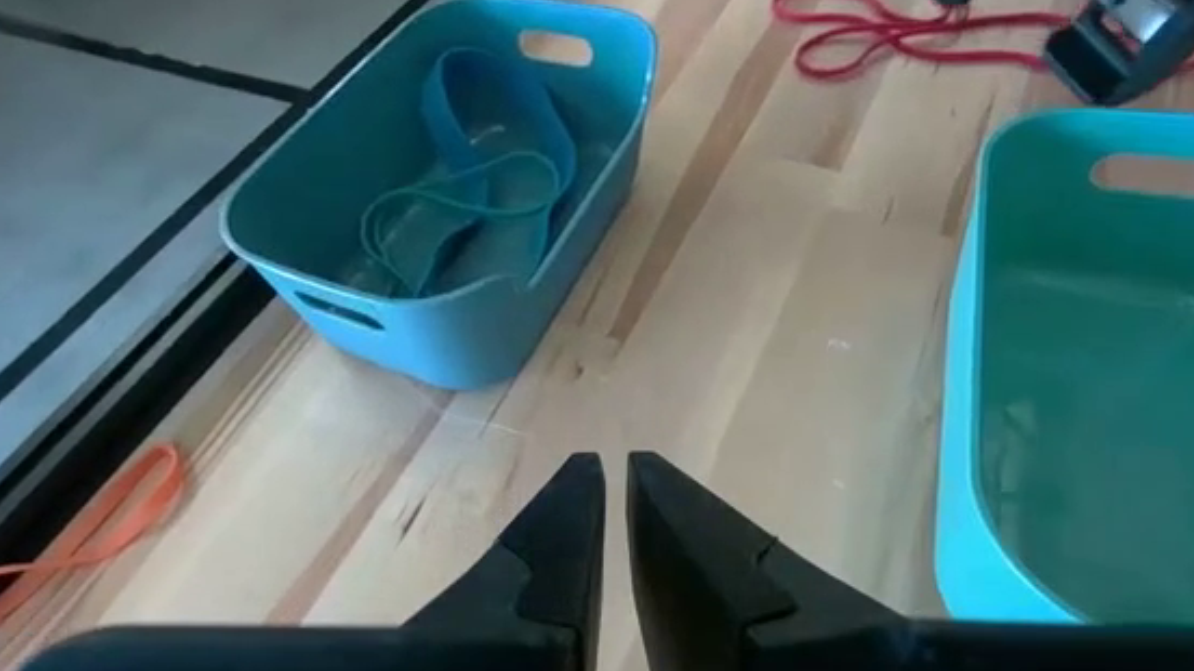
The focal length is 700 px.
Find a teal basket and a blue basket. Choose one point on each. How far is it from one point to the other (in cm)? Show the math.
Teal basket: at (1093, 433), depth ≈ 19.9 cm
Blue basket: at (457, 336), depth ≈ 20.5 cm
Difference in the image plane ≈ 18.5 cm
Depth difference = 20.5 - 19.9 = 0.6 cm
Total distance = √(difference in the image plane² + depth difference²) = √(18.5² + 0.6²) = 18.5 cm
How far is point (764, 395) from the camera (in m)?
0.225
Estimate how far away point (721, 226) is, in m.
0.271
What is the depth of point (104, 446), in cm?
23.6
